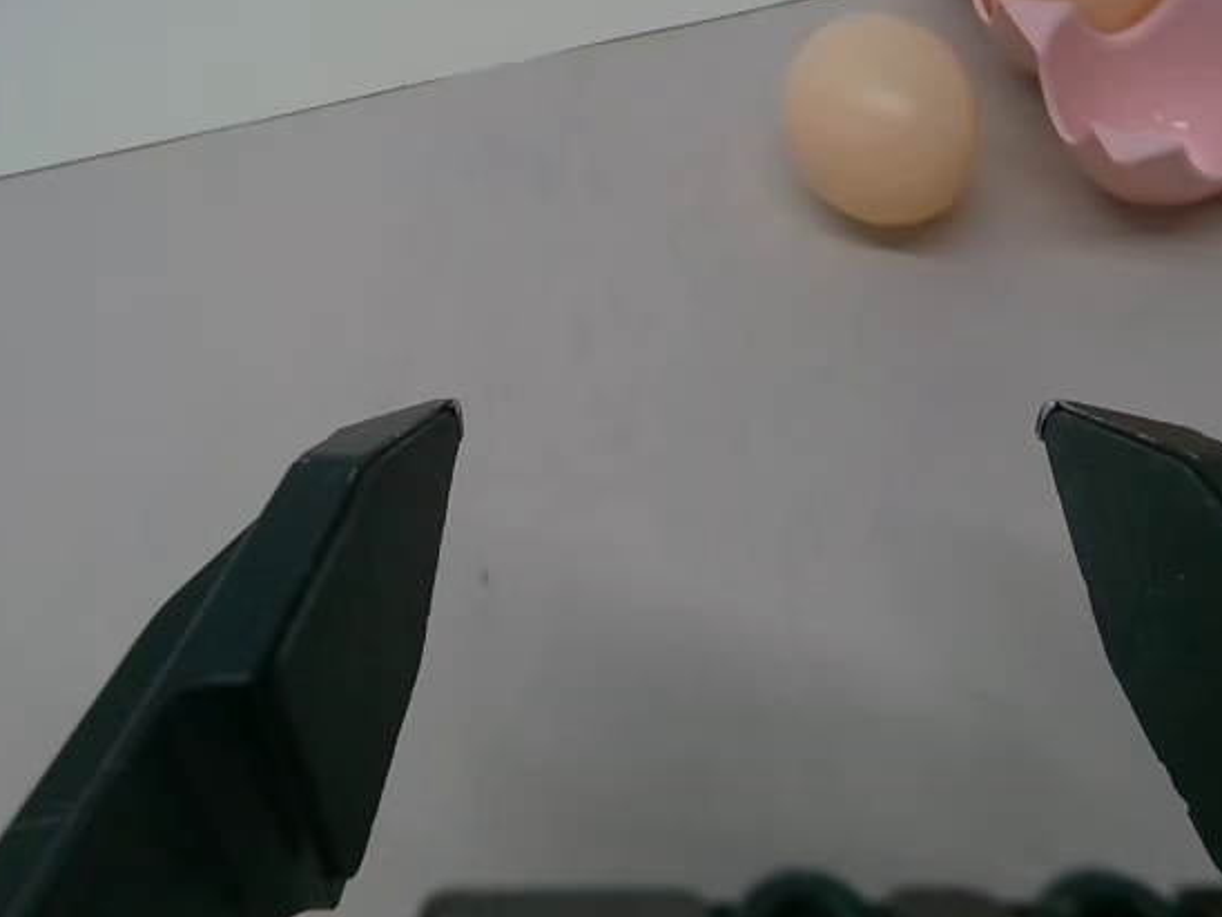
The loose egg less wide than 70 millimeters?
Yes.
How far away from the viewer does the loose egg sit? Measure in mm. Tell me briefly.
Measured from the camera, the loose egg is 170 millimeters away.
